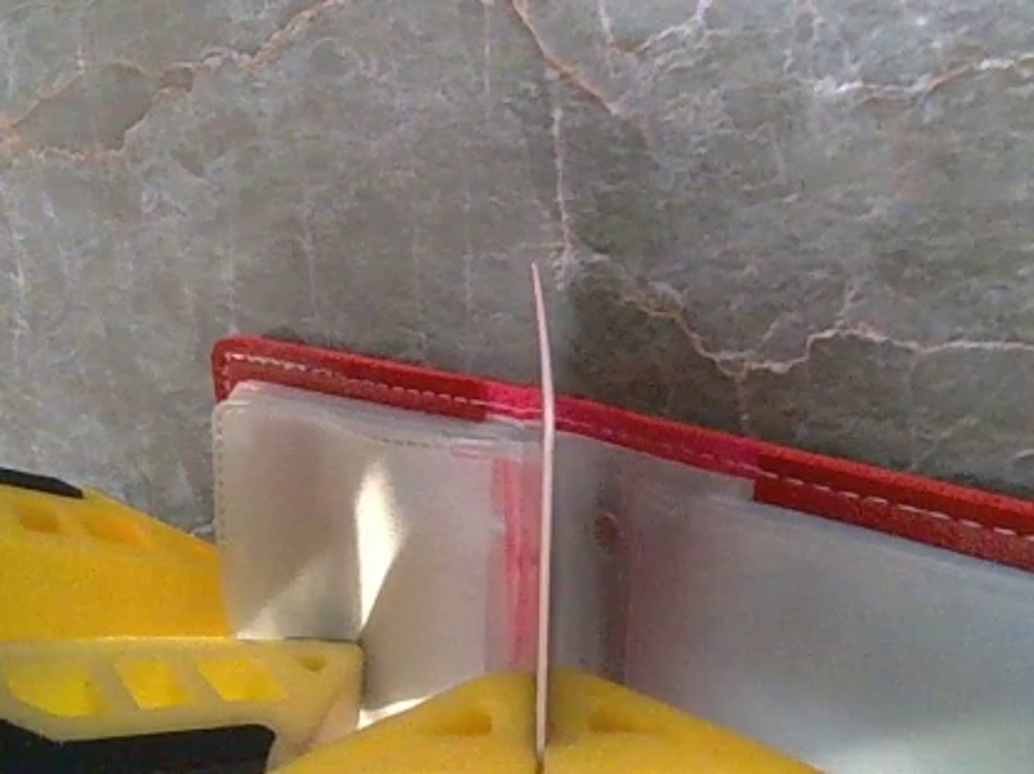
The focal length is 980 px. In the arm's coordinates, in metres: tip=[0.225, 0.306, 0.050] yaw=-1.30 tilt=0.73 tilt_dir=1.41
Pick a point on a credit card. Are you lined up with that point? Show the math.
Credit card: pixel (545, 510)
Where the gripper would land, going straight down: (688, 625)
Offset right in the picture ≈ -0.017 m
Offset up in the picture ≈ 0.012 m
Picture right, in the arm's axes = (cos(yaw), sin(yaw)) = (cos(-1.30), sin(-1.30)) = (0.267, -0.964)
Picture up, in the arm's axes = (-sin(yaw), cos(yaw)) = (0.964, 0.267)
Move = offset right × picture right + offset up × picture up = -0.017 × (0.267, -0.964) + 0.012 × (0.964, 0.267) = (0.007, 0.020) m
New position = tip + move = (0.225, 0.306) + (0.007, 0.020) = (0.232, 0.326) m
Length of the move = √(0.007² + 0.020²) = 0.021 m
Lined up (within 0.02 m)? 0.021 ≥ 0.02, so no
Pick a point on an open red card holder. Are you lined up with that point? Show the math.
Open red card holder: pixel (935, 635)
Where the gripper would land, going straight down: (688, 625)
Offset right in the picture ≈ 0.028 m
Offset up in the picture ≈ 0.007 m
Picture right, in the arm's axes = (cos(yaw), sin(yaw)) = (cos(-1.30), sin(-1.30)) = (0.267, -0.964)
Picture up, in the arm's axes = (-sin(yaw), cos(yaw)) = (0.964, 0.267)
Move = offset right × picture right + offset up × picture up = 0.028 × (0.267, -0.964) + 0.007 × (0.964, 0.267) = (0.014, -0.025) m
New position = tip + move = (0.225, 0.306) + (0.014, -0.025) = (0.239, 0.281) m
Length of the move = √(0.014² + (-0.025)²) = 0.029 m
Lined up (within 0.02 m)? 0.029 ≥ 0.02, so no
